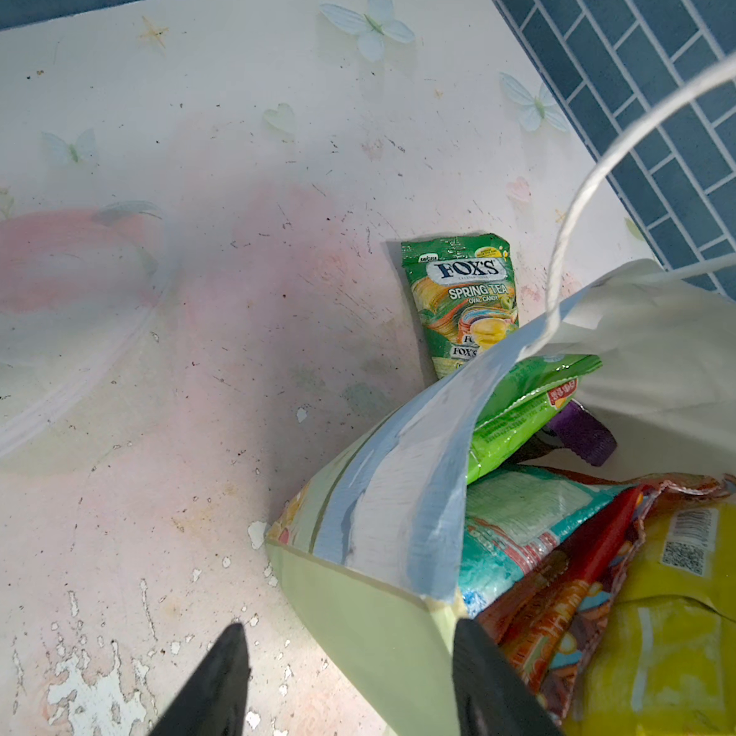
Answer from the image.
Horizontally speaking, is the yellow packet at (677, 675) right of the tool tip?
Answer: yep
By how much, and which way, is the green packet at (458, 269) off to the side of the gripper, in inches? Positive means right.
Answer: 4.3
What's the along-axis gap between the gripper tips and the yellow packet at (677, 675), in inches?
Answer: 1.8
would 5.8 in of forward travel leave the gripper short of the green packet at (458, 269)
Answer: yep
